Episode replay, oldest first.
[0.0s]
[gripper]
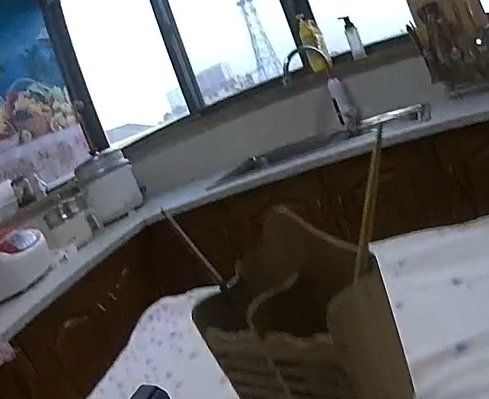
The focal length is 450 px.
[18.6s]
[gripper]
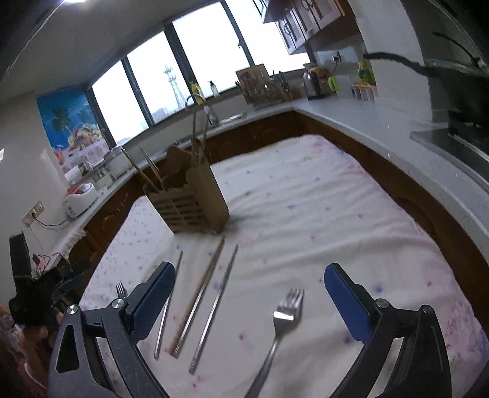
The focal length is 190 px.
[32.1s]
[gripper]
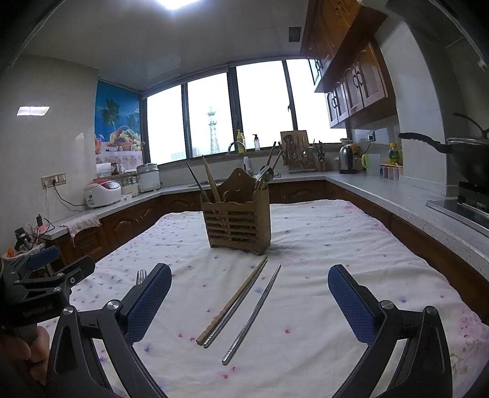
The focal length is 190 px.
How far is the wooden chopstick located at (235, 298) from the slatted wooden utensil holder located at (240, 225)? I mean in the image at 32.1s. roughly 0.167 m
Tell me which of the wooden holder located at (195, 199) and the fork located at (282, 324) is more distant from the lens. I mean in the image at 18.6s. the wooden holder
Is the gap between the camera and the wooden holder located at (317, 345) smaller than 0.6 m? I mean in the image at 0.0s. yes
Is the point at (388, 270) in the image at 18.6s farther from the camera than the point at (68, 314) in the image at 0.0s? no
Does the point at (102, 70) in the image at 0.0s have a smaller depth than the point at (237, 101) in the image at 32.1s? no
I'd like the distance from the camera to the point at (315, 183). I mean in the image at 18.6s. roughly 0.368 m
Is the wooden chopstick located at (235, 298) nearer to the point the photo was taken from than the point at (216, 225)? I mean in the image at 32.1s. yes
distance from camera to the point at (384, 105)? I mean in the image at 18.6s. roughly 0.534 m
